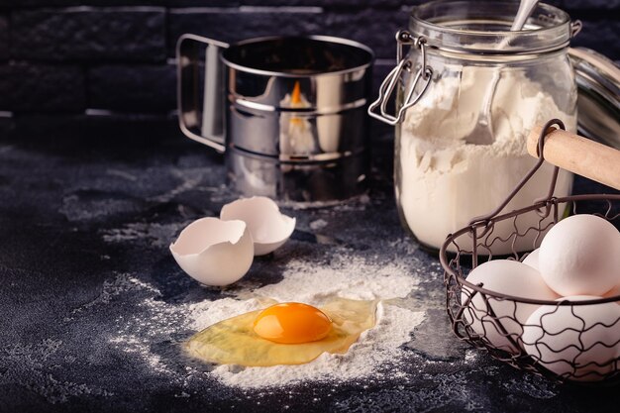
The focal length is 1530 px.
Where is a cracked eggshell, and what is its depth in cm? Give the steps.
Position in the image: (214, 251)
Endpoints: (170, 250), (253, 252)
Span in pixels = √((253 − 170)² + (252 − 250)²) = 83 px
Real span ≈ 4.5 cm
Distance = focal length × real span ÷ span in pixels = 1530 × 4.5 ÷ 83 = 83.0 cm
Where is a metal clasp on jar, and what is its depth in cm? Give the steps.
Position in the image: (396, 78)
Endpoints: (386, 123), (420, 36)
Span in pixels = √((420 − 386)² + (123 − 36)²) = 93 px
Real span ≈ 5.2 cm
Distance = focal length × real span ÷ span in pixels = 1530 × 5.2 ÷ 93 = 85.5 cm
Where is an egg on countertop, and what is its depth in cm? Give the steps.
Position in the image: (284, 333)
Endpoints: (187, 349), (373, 317)
Span in pixels = √((373 − 187)² + (349 − 317)²) = 189 px
Real span ≈ 9.8 cm
Distance = focal length × real span ÷ span in pixels = 1530 × 9.8 ÷ 189 = 79.3 cm
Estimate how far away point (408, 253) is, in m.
0.90
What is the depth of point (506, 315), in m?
0.74
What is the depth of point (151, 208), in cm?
96.7
